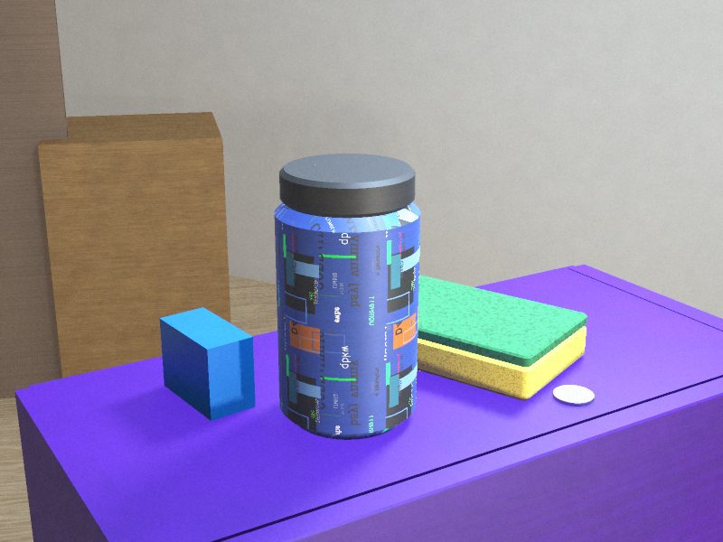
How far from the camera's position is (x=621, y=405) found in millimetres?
479

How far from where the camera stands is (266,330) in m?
3.718

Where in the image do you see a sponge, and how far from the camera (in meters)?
(494, 338), 0.495 meters

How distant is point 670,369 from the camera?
0.519m

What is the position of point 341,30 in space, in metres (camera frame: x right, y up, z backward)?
(-0.076, 0.898, -3.692)

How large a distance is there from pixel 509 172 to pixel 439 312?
3055 millimetres

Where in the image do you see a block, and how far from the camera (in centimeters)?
(208, 363), 45.3 centimeters

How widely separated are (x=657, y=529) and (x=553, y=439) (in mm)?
94

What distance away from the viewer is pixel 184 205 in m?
3.011

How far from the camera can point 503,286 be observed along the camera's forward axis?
0.637 m

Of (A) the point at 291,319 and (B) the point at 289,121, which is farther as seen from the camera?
(B) the point at 289,121

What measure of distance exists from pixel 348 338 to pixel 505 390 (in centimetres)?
10.3

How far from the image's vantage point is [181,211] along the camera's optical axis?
3.015 meters

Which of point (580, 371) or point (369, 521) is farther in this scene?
point (580, 371)

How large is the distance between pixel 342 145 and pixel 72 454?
344.8 centimetres

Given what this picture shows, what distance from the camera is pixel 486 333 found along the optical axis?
1.641 feet

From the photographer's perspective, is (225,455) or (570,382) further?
(570,382)

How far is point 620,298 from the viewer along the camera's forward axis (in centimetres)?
61.7

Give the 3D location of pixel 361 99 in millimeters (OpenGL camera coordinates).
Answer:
(-2, 646, -3735)
